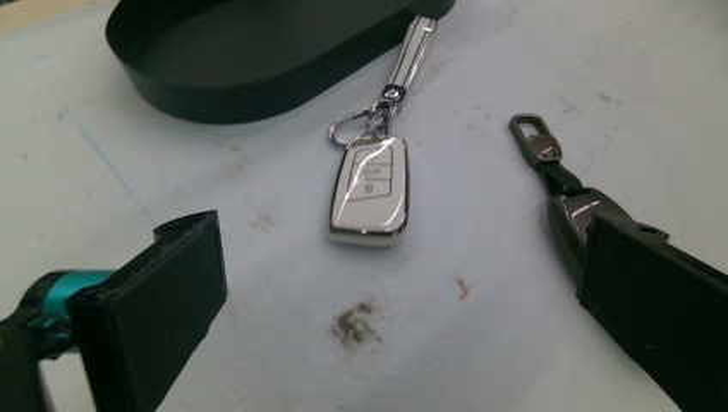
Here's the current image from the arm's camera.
Edge to edge, how wide is the white-and-chrome key fob located at 368,222 in cm?
3.7
Give the depth of the white-and-chrome key fob located at 368,222 relative to the camera. Use cm.
18.2
